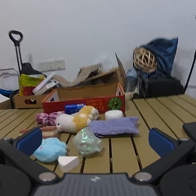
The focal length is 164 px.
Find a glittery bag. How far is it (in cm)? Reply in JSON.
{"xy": [87, 141], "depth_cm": 33.6}
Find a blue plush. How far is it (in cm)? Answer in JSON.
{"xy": [50, 150], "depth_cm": 32.9}
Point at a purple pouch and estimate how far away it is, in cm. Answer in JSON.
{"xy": [114, 126], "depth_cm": 42.7}
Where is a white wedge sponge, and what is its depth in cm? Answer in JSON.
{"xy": [69, 163], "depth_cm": 30.1}
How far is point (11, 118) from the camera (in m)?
0.672
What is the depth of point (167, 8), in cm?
118.2
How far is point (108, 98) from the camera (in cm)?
60.1
